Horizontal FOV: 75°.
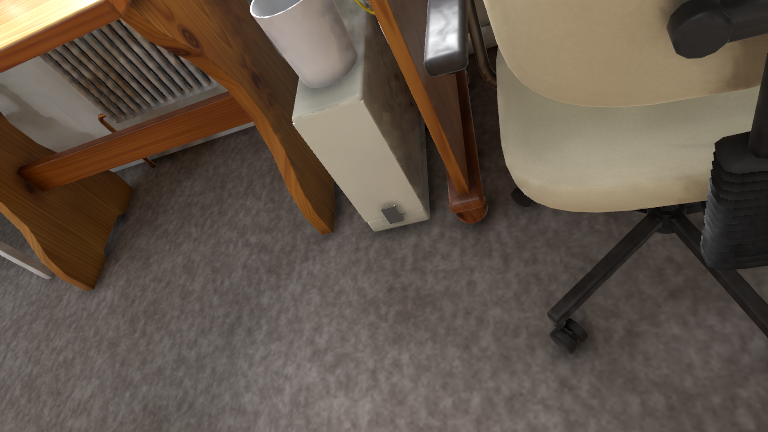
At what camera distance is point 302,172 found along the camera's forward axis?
47.60 inches

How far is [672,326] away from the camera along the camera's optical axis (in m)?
0.862

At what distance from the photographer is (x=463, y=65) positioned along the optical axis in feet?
1.673

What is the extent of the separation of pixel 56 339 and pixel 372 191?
1121 mm

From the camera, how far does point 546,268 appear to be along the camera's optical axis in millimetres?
1014

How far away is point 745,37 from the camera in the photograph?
311 mm

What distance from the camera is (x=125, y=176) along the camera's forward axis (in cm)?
189.2

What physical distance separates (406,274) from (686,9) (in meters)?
0.879

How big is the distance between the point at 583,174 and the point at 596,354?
1.520ft

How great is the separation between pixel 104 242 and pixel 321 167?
84.8 cm

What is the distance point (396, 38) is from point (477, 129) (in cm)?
58.6

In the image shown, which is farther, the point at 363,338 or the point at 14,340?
the point at 14,340

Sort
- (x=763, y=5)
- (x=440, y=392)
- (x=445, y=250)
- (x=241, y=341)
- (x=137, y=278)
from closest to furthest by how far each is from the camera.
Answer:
(x=763, y=5), (x=440, y=392), (x=445, y=250), (x=241, y=341), (x=137, y=278)

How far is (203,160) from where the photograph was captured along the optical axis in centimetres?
174.2

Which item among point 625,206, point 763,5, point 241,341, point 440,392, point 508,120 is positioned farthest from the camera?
point 241,341

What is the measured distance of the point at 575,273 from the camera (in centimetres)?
98.4

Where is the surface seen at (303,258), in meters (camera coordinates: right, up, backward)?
(-0.209, -0.110, -1.292)

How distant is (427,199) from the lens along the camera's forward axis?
1214 mm

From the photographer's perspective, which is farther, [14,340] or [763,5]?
[14,340]

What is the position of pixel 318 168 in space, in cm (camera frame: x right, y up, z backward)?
(-17.1, 12.4, -130.1)

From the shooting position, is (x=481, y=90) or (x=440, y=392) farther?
(x=481, y=90)

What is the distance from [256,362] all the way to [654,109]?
0.970m

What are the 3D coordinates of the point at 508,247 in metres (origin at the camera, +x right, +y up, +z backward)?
(0.269, -0.068, -1.075)
